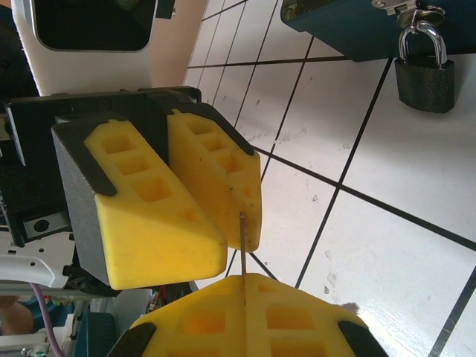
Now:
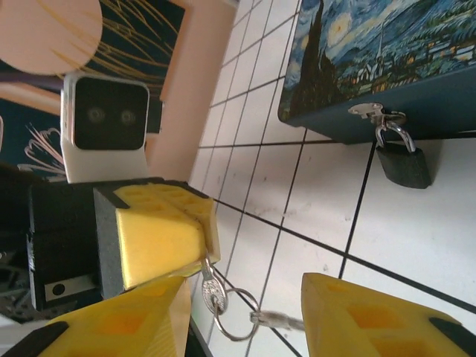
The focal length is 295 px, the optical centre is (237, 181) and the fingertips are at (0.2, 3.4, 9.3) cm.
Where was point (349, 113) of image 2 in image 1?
[372, 7]
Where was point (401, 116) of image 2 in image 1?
[440, 13]
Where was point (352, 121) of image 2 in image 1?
[372, 24]
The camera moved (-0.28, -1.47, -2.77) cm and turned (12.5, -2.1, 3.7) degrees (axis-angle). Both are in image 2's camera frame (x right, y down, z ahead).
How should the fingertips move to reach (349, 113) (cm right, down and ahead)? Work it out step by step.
In image 1: (372, 7)
Lens distortion: small
Corrected for the turn = (372, 7) rotated by (-12.5, 2.1, -3.7) degrees = (363, 75)
Disparity in y = 75 - 113 = -38 px
Pixels from centre = 75 - 181 = -106 px
Depth = (focal length * move down - pixels from centre * move ahead) / disparity = (295 * (-1.47) - (-106) * (-2.77)) / (-38) = (-433.65 - 293.62) / (-38) = -727.27 / (-38) = 19.1 cm
Right of the camera = (x - centre x) * depth / focal length = (349 - 237) * 19.1 / 295 = 7.3 cm
Down from the camera = (y - centre y) * depth / focal length = (113 - 181) * 19.1 / 295 = -4.4 cm
From the fingertips = (right, down, depth) - fingertips = (7.3, -4.4, 19.1) - (0.2, 3.4, 9.3) = (7.1, -7.8, 9.8) cm
Between the fingers? no
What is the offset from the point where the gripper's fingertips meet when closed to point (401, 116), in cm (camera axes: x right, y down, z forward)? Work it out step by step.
In image 1: (440, 13)
Lens distortion: small
Corrected for the turn = (440, 13) rotated by (-12.5, 2.1, -3.7) degrees = (427, 75)
Disparity in y = 75 - 116 = -41 px
Pixels from centre = 75 - 181 = -106 px
Depth = (focal length * move down - pixels from centre * move ahead) / disparity = (295 * (-1.47) - (-106) * (-2.77)) / (-41) = (-433.65 - 293.62) / (-41) = -727.27 / (-41) = 17.7 cm
Right of the camera = (x - centre x) * depth / focal length = (401 - 237) * 17.7 / 295 = 9.8 cm
Down from the camera = (y - centre y) * depth / focal length = (116 - 181) * 17.7 / 295 = -3.9 cm
From the fingertips = (right, down, depth) - fingertips = (9.8, -3.9, 17.7) - (0.2, 3.4, 9.3) = (9.6, -7.3, 8.4) cm
Between the fingers? no
